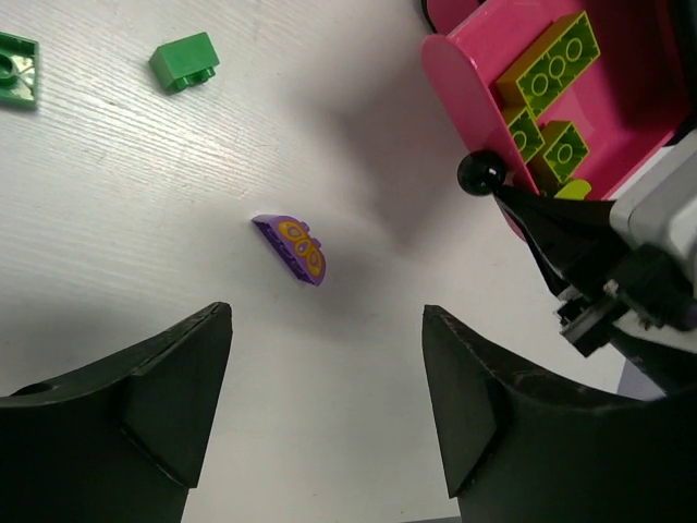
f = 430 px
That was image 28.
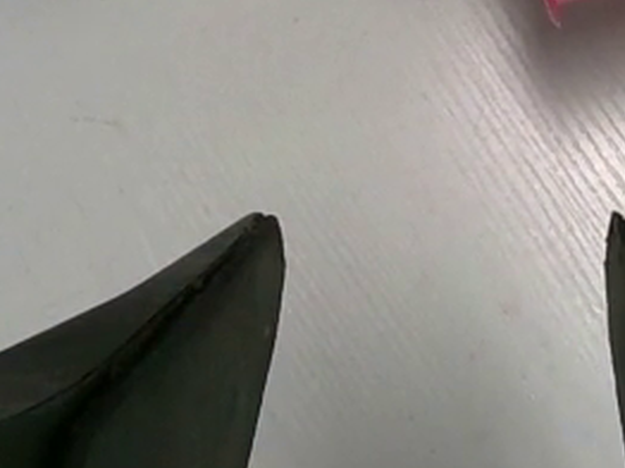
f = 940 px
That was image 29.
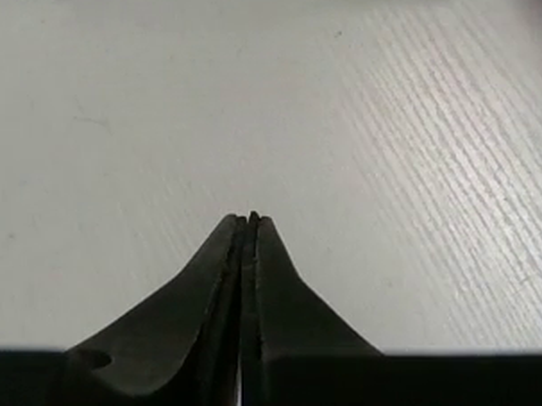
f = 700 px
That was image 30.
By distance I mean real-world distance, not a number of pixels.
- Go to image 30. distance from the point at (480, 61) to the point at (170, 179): 169 millimetres.
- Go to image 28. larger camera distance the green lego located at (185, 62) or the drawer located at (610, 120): The drawer.
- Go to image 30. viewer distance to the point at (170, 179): 369 millimetres.
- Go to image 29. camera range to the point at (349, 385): 362 millimetres.
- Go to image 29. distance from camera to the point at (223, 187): 382 millimetres.
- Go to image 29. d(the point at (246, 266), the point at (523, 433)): 238 millimetres.
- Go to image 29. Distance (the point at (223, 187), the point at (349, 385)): 92 millimetres.
